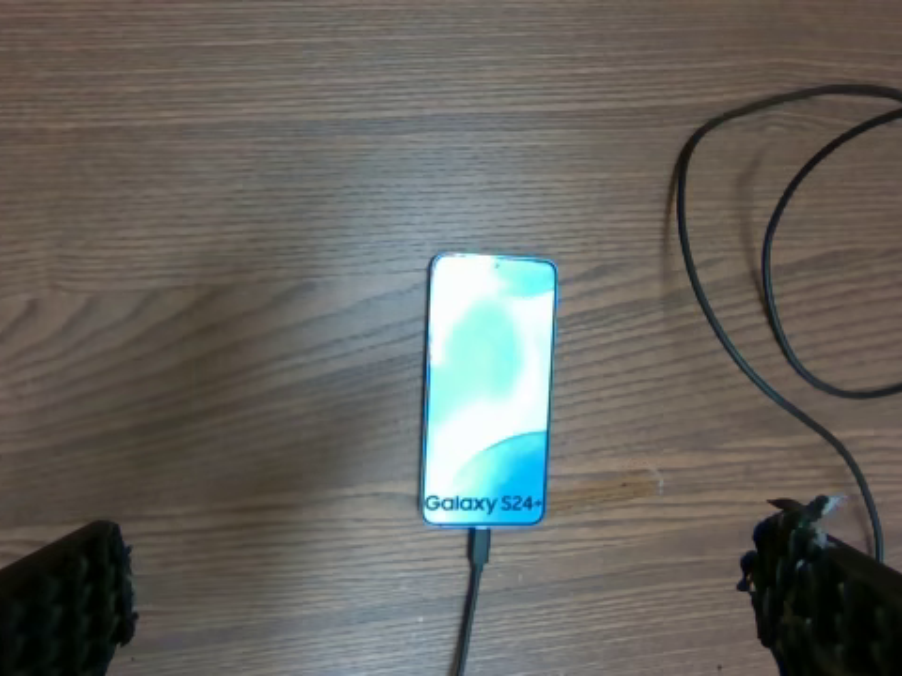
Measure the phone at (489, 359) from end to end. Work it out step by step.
Physical span ~ 15.7 cm
Opposite edges: (481, 525), (495, 255)
Apparent span = sqrt((495 - 481)**2 + (525 - 255)**2) = 270 px
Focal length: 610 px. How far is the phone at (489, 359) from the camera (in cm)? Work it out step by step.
Depth = focal length * physical span / apparent span = 610 * 15.7 / 270 = 35.5 cm
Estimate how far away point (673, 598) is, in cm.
38.8
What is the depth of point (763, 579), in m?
0.092
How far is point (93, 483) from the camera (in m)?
0.330
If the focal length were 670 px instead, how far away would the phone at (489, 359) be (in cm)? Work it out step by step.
Depth = focal length * physical span / apparent span = 670 * 15.7 / 270 = 39.0 cm
